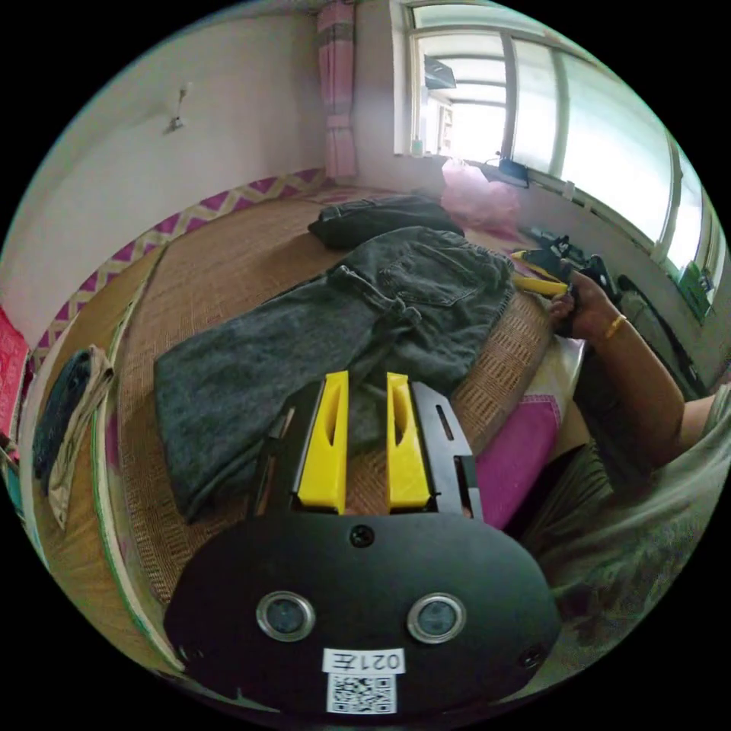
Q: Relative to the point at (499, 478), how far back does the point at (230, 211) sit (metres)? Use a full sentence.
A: The front-to-back separation from the point at (499, 478) back to the point at (230, 211) is 1.046 m.
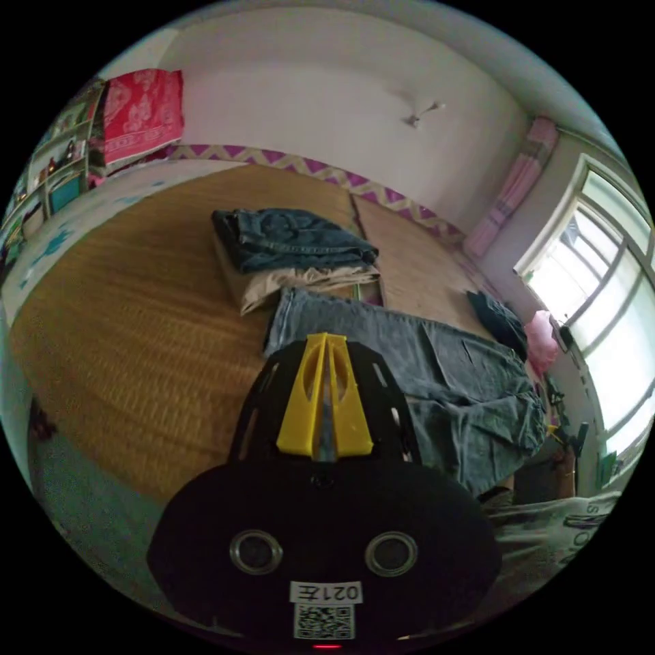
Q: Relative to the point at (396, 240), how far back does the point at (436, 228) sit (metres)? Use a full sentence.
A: The front-to-back separation from the point at (396, 240) back to the point at (436, 228) is 0.814 m.
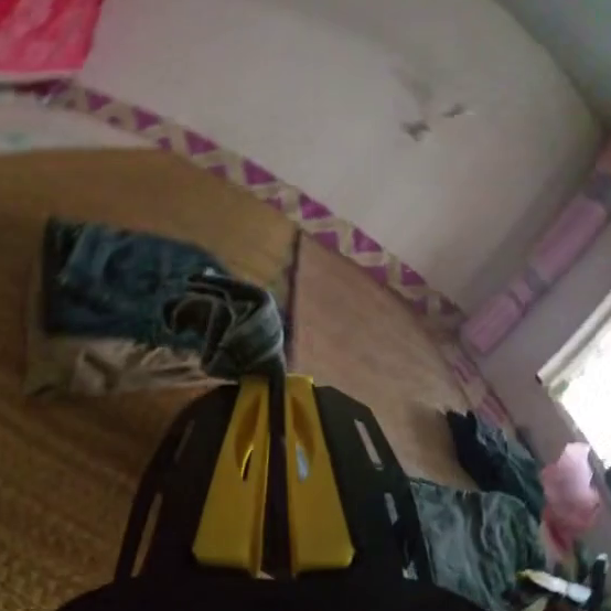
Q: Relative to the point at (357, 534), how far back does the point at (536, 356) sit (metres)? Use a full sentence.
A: The front-to-back separation from the point at (357, 534) back to the point at (536, 356) is 1.654 m.
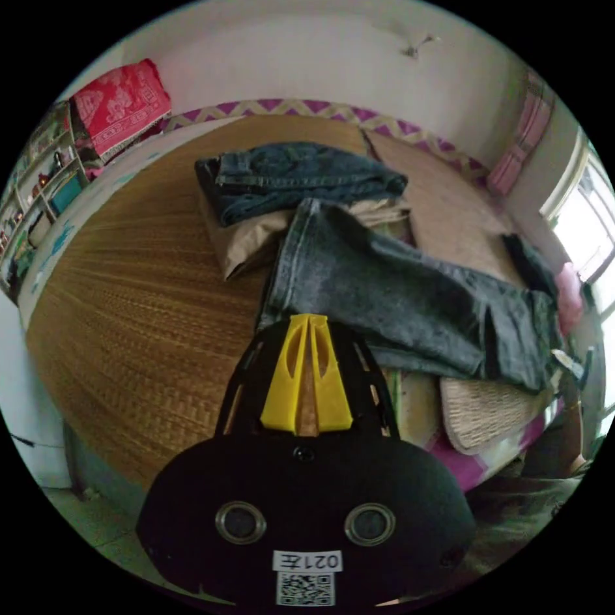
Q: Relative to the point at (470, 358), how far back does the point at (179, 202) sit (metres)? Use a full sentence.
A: The front-to-back separation from the point at (470, 358) back to the point at (179, 202) is 0.109 m.
